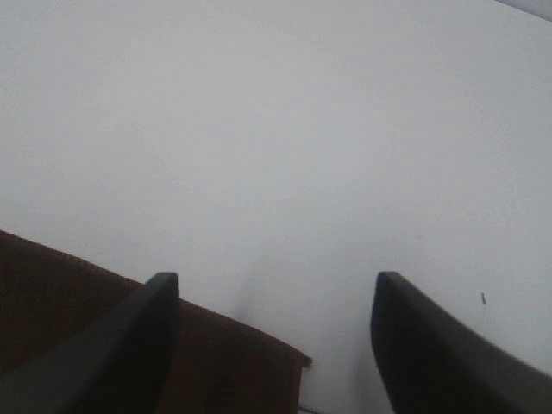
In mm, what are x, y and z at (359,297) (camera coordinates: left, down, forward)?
(-47, 60, 243)

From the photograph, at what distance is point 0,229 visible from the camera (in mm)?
220

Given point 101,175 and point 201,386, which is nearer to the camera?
point 201,386

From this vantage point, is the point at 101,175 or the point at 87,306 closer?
the point at 87,306

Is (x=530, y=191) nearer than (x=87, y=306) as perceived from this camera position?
No

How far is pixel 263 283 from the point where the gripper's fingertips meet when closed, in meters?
0.117

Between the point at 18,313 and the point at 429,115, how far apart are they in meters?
0.313

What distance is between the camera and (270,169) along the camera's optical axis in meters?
0.285

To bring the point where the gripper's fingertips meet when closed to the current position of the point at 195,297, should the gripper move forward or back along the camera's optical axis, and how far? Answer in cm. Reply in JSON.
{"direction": "forward", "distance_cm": 10.2}

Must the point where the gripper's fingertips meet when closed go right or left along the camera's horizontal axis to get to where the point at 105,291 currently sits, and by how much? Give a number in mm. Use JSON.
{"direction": "left", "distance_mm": 84}

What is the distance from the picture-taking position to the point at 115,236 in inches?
9.15

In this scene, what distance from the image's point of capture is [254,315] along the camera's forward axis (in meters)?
0.225

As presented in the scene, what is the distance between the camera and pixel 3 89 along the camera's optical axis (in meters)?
0.281

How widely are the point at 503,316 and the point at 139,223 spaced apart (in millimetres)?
218

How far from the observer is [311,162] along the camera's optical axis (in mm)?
297

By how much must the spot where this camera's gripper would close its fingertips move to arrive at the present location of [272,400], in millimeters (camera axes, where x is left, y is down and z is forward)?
(2, 65, 81)

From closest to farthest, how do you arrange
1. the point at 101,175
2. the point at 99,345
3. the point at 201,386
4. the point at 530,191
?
the point at 99,345 → the point at 201,386 → the point at 101,175 → the point at 530,191

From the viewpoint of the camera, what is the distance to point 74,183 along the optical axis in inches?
9.75

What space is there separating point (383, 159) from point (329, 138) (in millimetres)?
42

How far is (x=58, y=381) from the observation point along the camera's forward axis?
2.65 inches

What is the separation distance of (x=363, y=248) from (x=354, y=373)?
0.244ft

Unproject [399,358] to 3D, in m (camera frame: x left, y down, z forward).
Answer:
(-0.029, 0.039, 0.101)

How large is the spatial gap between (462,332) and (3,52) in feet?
1.102

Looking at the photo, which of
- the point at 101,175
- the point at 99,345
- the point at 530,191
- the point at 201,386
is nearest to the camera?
the point at 99,345

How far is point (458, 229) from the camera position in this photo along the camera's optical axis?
11.43 inches

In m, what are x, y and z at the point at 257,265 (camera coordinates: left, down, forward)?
(0.010, 0.041, 0.241)

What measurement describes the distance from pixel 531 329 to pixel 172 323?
233mm
